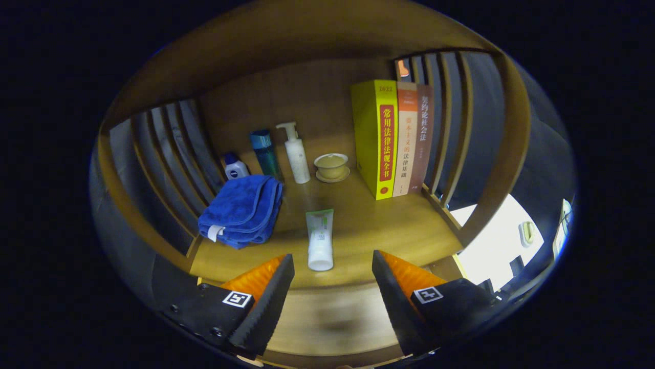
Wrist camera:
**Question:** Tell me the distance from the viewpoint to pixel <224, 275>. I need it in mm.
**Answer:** ~217 millimetres

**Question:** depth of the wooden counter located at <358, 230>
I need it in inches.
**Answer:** ~12 inches

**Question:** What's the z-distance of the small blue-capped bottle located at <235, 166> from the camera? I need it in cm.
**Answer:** ~39 centimetres

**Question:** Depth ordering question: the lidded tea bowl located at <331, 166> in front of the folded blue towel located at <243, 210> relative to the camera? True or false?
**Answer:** false

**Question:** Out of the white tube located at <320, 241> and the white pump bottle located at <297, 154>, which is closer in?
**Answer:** the white tube

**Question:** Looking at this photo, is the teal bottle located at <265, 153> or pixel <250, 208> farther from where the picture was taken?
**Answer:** the teal bottle located at <265, 153>

